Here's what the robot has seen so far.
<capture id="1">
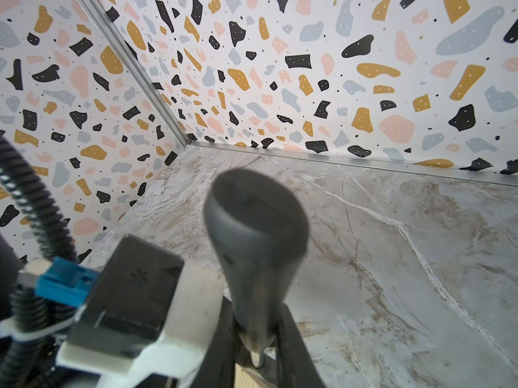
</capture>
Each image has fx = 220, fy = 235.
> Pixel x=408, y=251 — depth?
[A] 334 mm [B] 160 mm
A
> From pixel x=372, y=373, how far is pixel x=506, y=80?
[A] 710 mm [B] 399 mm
B
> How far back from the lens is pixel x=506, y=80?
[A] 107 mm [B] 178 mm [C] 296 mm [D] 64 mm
C
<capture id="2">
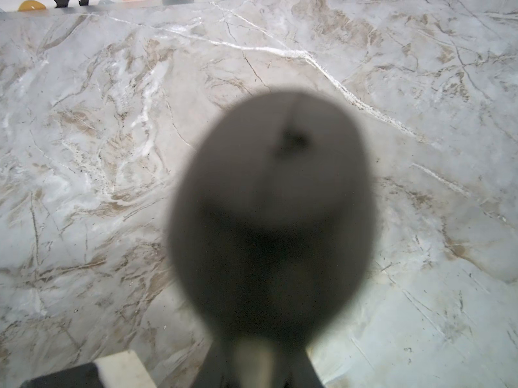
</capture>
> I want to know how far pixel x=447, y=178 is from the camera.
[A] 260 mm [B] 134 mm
A
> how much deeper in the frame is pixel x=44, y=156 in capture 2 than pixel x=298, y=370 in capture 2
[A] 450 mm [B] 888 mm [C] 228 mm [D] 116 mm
C
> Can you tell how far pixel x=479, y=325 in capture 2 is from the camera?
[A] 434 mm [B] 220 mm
B
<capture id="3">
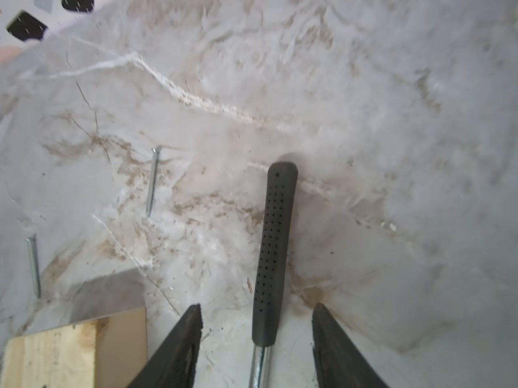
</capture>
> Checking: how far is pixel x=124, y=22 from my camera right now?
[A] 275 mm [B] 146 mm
A
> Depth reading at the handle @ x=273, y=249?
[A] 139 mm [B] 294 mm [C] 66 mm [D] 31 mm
A
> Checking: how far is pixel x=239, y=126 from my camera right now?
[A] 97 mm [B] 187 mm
B
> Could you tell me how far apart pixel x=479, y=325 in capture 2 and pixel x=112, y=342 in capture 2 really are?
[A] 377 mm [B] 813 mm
A
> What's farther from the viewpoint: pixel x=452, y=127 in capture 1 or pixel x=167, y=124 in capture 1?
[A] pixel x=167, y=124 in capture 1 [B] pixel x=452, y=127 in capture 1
A
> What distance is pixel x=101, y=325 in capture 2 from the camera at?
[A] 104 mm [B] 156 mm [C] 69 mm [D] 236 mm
D
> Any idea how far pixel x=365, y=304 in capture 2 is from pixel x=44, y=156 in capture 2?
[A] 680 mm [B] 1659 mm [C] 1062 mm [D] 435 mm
D
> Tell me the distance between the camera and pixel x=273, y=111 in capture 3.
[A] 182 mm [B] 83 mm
A
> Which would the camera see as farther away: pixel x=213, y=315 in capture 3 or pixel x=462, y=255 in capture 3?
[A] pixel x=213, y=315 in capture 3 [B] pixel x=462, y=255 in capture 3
A
